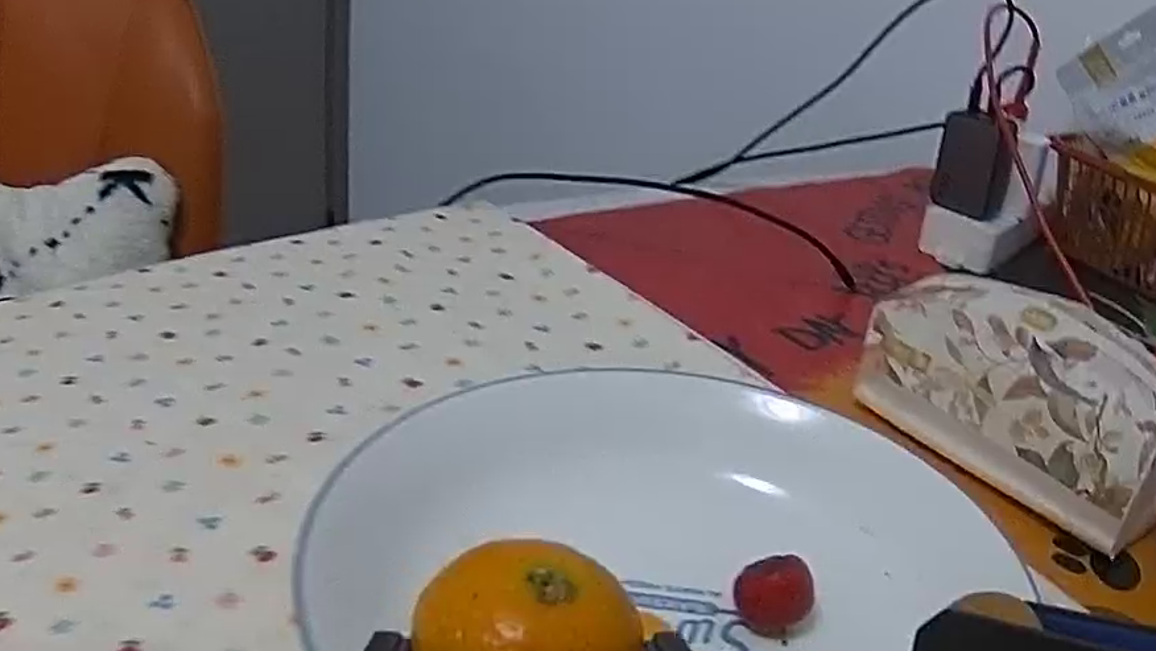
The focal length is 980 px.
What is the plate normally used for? Serving or holding food.
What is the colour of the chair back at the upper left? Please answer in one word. Orange.
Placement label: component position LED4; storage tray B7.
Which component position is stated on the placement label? The stated component position is LED4.
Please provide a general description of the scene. A round dish holding two pieces of fruit rests on a table with a patterned covering. Behind it are a container decorated with leaves, a power adapter with several cables, and a woven basket. A chair with a stitched cushion or soft toy stands at the far left.
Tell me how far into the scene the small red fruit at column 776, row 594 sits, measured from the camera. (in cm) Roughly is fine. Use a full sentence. The depth of the small red fruit at column 776, row 594 is 28 centimetres.
